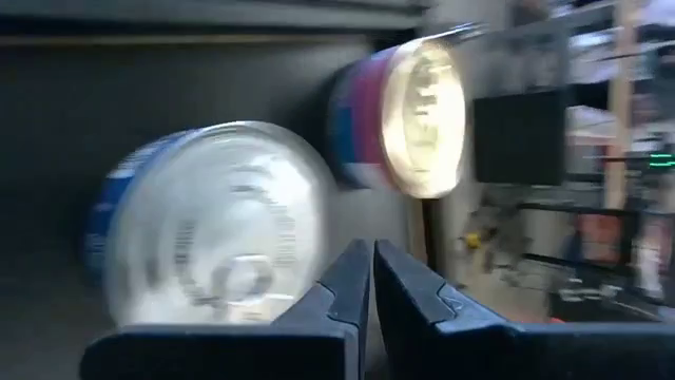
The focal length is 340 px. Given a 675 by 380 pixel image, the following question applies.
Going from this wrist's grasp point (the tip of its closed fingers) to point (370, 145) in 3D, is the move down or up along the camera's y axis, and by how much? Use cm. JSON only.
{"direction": "up", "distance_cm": 4.4}

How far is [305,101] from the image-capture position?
0.181 m

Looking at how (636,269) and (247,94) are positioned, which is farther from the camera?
(636,269)

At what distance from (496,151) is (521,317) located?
80.18 inches

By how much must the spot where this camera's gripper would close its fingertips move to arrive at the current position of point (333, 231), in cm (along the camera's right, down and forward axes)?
(-1.4, 0.4, 9.4)

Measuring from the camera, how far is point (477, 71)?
236.6 cm

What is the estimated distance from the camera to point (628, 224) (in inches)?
88.58

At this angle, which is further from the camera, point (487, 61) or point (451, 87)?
point (487, 61)

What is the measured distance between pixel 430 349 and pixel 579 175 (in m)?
2.836

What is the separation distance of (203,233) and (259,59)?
0.084m

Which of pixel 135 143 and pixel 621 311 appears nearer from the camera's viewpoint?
pixel 135 143

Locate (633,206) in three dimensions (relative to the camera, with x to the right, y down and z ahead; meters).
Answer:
(1.889, 0.082, 2.178)

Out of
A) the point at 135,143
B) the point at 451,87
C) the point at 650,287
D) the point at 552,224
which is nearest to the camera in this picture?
the point at 135,143

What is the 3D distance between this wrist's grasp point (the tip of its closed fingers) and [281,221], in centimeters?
6.2

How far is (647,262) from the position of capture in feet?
7.217

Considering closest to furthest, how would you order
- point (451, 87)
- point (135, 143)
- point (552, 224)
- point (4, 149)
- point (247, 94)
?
point (4, 149) < point (135, 143) < point (247, 94) < point (451, 87) < point (552, 224)

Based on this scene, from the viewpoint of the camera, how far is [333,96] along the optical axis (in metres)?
0.196

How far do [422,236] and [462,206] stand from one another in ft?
7.244

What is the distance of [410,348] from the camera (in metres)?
0.068

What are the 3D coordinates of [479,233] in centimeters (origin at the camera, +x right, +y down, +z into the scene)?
(104.7, 30.3, 256.9)

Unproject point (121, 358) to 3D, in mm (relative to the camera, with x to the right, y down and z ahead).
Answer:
(-23, 17, 35)

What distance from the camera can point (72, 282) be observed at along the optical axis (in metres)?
0.111

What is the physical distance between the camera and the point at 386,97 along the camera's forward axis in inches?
6.57

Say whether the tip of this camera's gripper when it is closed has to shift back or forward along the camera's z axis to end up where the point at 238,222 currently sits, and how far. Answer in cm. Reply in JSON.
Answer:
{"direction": "forward", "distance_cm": 3.2}

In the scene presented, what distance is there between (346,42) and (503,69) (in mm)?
2717

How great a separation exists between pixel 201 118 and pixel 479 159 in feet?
8.167

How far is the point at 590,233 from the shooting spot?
2568mm
